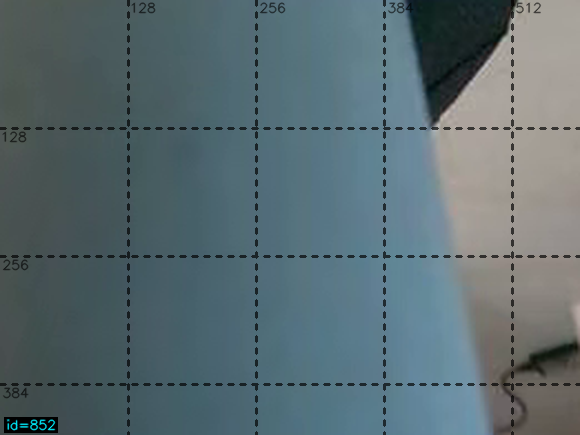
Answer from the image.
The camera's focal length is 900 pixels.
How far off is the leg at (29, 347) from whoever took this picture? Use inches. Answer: 1.6
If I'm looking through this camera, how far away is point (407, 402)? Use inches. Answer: 1.9
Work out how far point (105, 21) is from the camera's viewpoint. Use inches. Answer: 2.1
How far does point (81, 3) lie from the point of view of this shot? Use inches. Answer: 2.1
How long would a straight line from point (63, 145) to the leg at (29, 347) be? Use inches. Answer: 0.5
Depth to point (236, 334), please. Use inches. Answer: 1.8
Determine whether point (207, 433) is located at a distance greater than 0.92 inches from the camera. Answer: yes
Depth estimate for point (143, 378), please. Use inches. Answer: 1.7
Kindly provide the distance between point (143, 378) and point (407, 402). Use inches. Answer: 0.6
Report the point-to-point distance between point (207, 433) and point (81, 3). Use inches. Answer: 1.0
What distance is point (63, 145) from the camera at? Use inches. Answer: 1.9
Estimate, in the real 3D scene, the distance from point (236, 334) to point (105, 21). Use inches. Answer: 0.8
